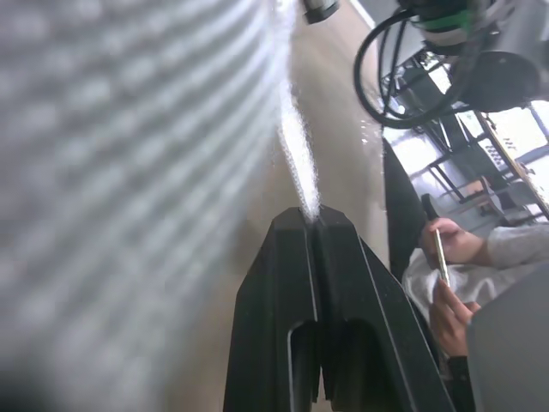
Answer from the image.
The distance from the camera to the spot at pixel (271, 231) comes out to 7.8 cm.
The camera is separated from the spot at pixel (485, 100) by 25.6 cm.
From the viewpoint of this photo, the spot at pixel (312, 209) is 8.4 cm away.
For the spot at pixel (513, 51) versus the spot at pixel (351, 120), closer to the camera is the spot at pixel (513, 51).
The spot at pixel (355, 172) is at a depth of 25.4 cm.
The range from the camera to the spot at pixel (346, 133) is 27.7 cm.
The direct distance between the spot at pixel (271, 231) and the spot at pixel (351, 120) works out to 24.3 cm.
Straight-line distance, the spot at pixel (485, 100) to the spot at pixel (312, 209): 24.2 cm.
